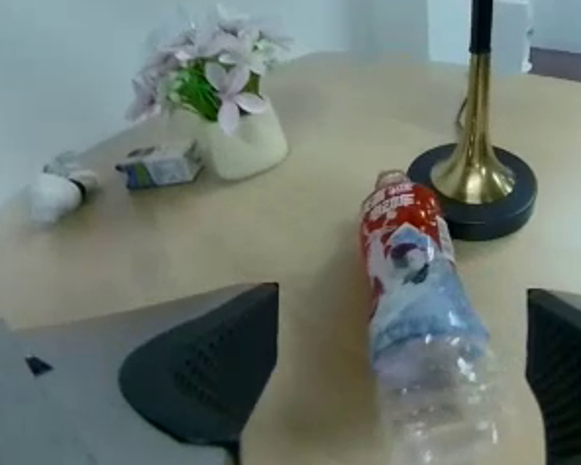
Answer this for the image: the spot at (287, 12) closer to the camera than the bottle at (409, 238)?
no

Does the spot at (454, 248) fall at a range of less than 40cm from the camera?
yes

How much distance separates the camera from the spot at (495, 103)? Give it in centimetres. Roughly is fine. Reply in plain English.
The estimated depth of the spot at (495, 103) from the camera is 35cm.

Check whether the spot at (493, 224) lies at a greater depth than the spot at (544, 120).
no

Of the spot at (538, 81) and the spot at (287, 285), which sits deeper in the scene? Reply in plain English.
Of the spot at (538, 81) and the spot at (287, 285), the one sitting further away is the spot at (538, 81).

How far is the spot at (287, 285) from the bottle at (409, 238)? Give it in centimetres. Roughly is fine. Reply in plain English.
The direct distance between the spot at (287, 285) and the bottle at (409, 238) works out to 11cm.

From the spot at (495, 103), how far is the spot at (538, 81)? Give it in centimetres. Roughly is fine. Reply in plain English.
The distance separating the spot at (495, 103) and the spot at (538, 81) is roughly 16cm.

